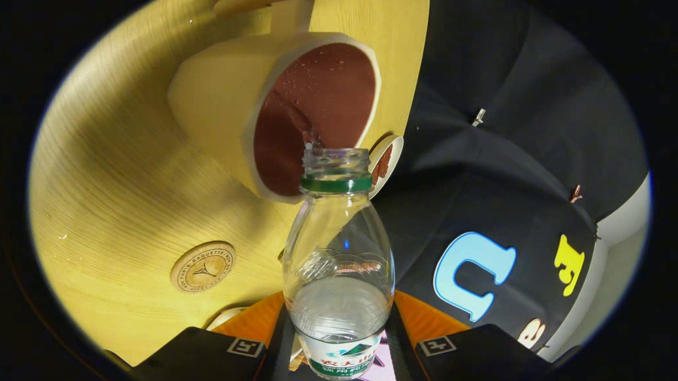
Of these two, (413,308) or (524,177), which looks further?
(524,177)

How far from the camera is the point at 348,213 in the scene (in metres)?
0.089

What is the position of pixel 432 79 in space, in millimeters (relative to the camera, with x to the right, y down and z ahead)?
(417, -579, 776)

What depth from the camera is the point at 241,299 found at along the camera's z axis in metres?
0.356

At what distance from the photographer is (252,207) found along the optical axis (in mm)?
282

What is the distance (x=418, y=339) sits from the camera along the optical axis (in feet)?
0.224

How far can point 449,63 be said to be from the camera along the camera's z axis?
67.5 cm

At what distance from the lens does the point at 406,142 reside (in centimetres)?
84.7

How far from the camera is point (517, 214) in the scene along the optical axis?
634mm

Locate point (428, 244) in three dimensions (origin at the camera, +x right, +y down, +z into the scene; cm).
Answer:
(28.1, 19.1, 61.2)

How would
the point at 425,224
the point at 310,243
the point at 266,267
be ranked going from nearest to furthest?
the point at 310,243, the point at 266,267, the point at 425,224

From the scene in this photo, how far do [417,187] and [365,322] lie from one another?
2.291 feet

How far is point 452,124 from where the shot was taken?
82.3 centimetres

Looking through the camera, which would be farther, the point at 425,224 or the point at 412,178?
the point at 412,178

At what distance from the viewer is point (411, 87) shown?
50.9 cm

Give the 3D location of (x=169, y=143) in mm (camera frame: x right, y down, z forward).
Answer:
(-136, -46, 128)

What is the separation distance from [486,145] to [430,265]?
65.1 centimetres

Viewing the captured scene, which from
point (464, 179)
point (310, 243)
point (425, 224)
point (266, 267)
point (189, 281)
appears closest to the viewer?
point (310, 243)

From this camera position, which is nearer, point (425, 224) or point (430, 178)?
point (425, 224)

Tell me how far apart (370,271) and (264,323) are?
0.065 meters

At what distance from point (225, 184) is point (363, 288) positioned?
20.2 centimetres

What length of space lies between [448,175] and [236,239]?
0.757 metres
